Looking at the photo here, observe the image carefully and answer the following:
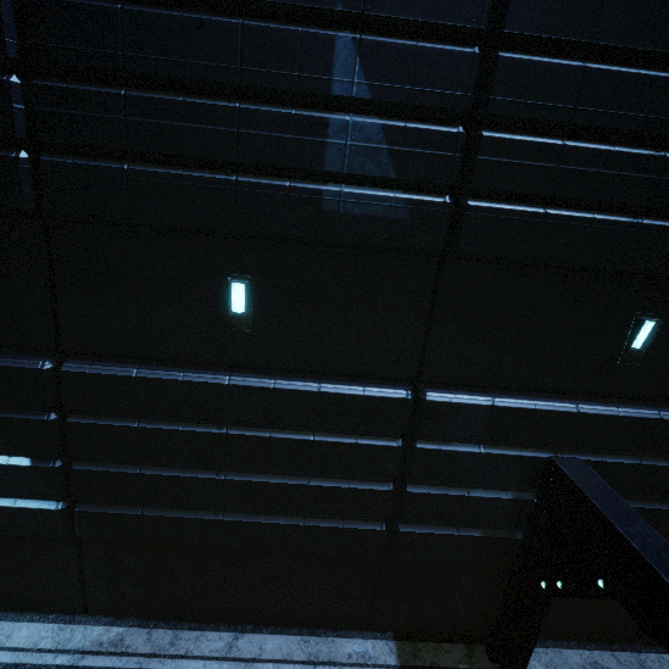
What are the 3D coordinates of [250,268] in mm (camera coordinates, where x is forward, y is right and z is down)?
(5952, -1321, -1032)

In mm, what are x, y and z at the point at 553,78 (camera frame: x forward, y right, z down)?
(5178, 2892, -3402)

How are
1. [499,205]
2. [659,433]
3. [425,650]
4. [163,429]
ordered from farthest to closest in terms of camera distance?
[425,650], [659,433], [163,429], [499,205]

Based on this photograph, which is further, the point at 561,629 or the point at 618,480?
the point at 561,629

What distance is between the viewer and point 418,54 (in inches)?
195

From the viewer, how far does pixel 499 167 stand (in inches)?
217

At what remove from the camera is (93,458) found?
22.6 feet

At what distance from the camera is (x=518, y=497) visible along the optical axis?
7.62 metres

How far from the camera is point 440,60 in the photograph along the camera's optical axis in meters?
4.99

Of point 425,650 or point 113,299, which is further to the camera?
point 425,650

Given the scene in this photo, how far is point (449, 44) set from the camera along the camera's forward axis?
4991mm

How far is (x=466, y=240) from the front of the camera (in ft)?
19.2

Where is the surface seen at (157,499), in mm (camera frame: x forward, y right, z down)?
(7067, -3229, 2974)

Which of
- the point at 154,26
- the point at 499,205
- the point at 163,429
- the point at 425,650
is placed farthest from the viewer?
the point at 425,650

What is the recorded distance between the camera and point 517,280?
635cm

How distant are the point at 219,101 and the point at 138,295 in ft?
10.2

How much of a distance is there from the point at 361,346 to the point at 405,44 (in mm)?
4285

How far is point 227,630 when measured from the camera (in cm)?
845

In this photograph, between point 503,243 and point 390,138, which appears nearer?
point 390,138

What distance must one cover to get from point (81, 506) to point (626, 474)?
10014mm

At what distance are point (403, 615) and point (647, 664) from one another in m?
5.39

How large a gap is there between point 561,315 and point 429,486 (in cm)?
380

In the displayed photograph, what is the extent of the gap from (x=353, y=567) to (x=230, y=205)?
24.2 feet
